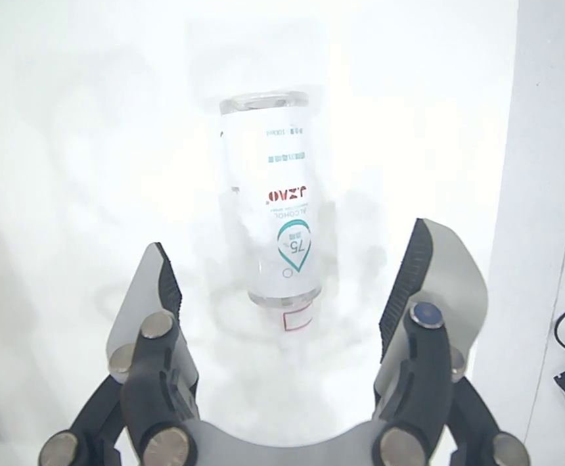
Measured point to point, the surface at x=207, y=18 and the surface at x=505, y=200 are 81 centimetres apart.
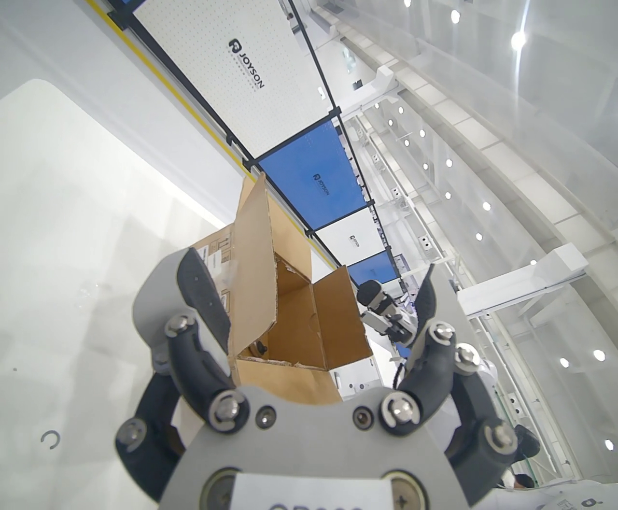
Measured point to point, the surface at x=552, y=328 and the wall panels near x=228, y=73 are 729 centimetres apart.
